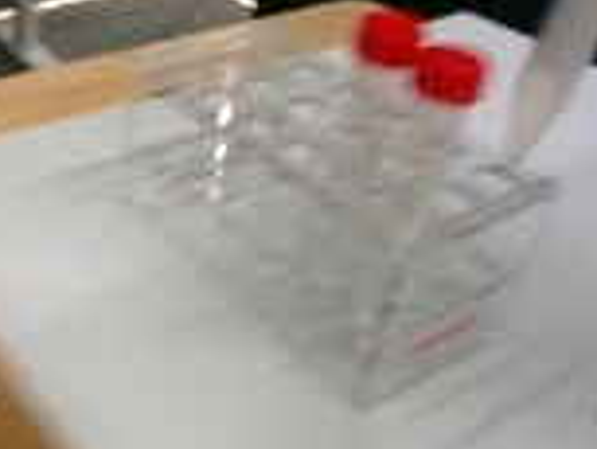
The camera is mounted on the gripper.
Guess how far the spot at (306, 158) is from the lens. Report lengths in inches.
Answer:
12.4 in.
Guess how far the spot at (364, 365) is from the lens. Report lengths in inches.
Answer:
12.0 in.
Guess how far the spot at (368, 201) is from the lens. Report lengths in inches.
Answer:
11.5 in.
